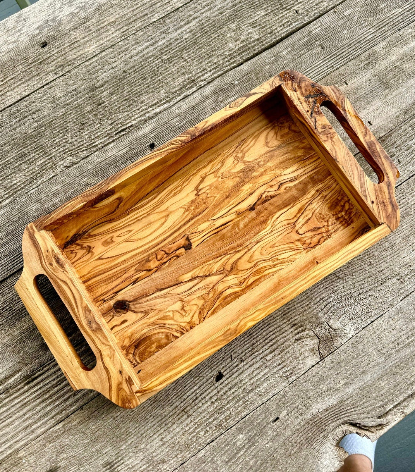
Prompt: Measure the width of the wooden serving tray at (x=205, y=237) from the image. Measure in metres.
Response: 0.213

Prompt: The wooden serving tray at (x=205, y=237) — depth (metres)?
Response: 0.583

Prompt: What's the physical length of the wooden serving tray at (x=205, y=237) (metres)?
Response: 0.410

